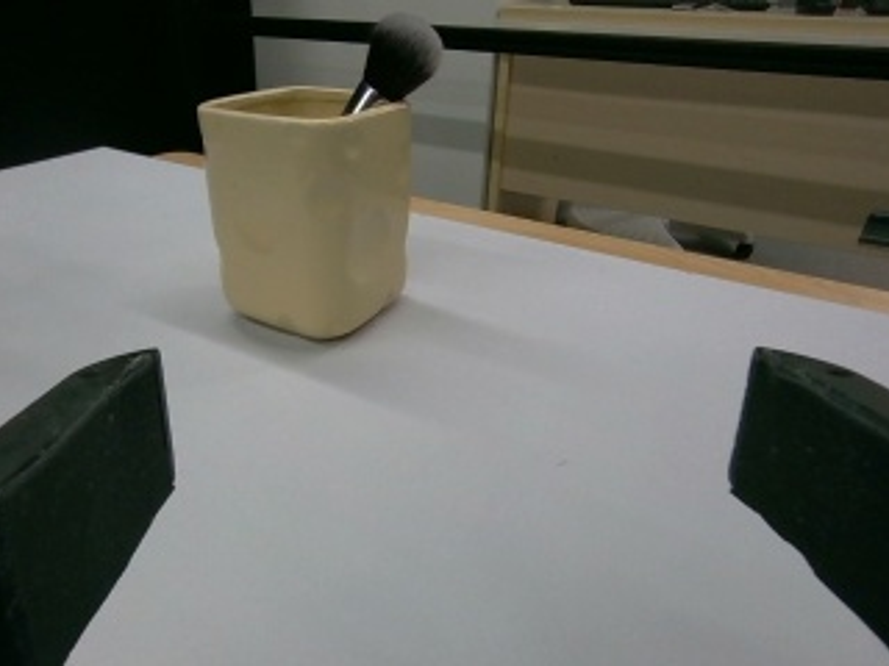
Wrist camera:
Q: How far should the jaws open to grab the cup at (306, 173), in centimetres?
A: I'd put it at 9.7 centimetres.
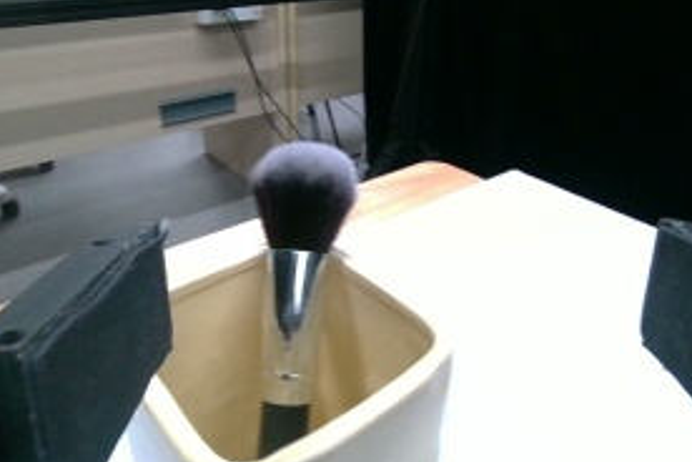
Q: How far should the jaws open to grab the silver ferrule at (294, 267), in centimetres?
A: I'd put it at 1.8 centimetres.
